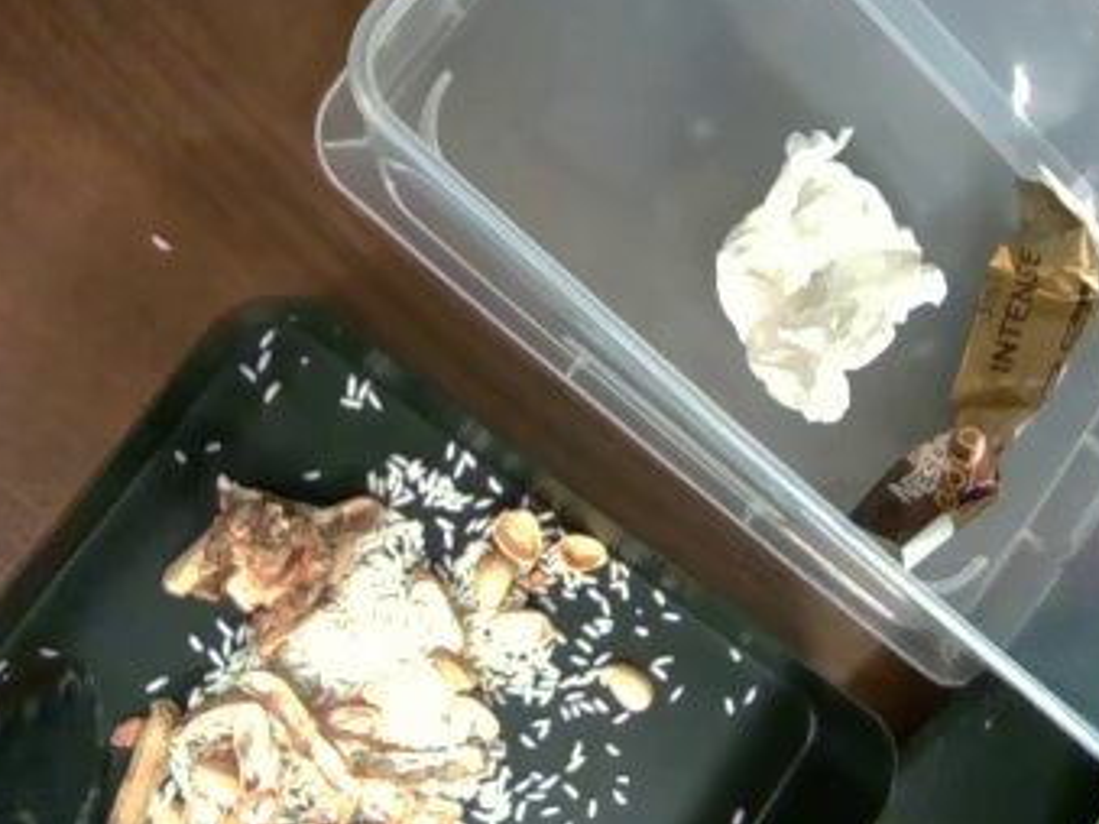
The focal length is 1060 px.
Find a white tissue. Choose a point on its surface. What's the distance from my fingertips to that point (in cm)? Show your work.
Where the fingertips would meet: pixel (614, 708), depth: about 9.5 cm
White tissue: pixel (828, 280), depth: about 34.8 cm
Forward = object depth - fingertip depth = 34.8 - 9.5 = 25.3 cm
Right of the fingertips: about 6.8 cm
Down from the fingertips: about -5.2 cm
Distance = sqrt(forward^2 + right^2 + down^2) = sqrt(25.3^2 + 6.8^2 + (-5.2)^2) = 26.7 cm
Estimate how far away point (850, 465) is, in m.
0.394
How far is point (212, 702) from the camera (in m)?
0.320
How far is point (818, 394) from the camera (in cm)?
34.3
